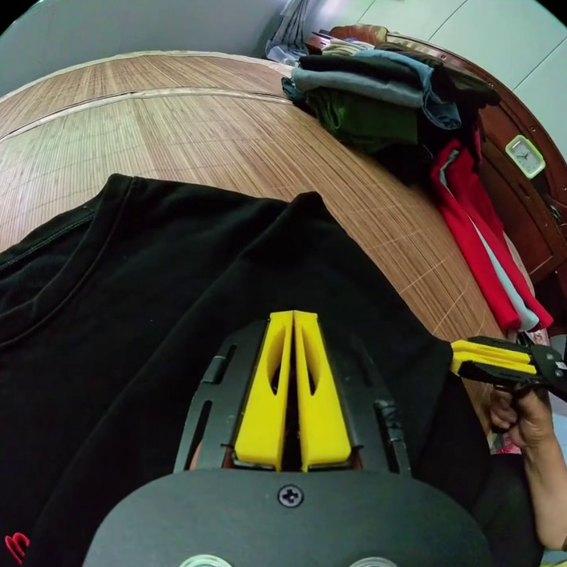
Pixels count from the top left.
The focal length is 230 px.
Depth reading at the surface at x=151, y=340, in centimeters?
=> around 17.2 cm
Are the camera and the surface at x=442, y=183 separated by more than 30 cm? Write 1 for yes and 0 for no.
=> 1
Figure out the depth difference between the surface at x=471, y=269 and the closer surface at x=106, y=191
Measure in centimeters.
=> around 37.4 cm
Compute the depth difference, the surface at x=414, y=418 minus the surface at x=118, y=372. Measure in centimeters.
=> around 5.8 cm
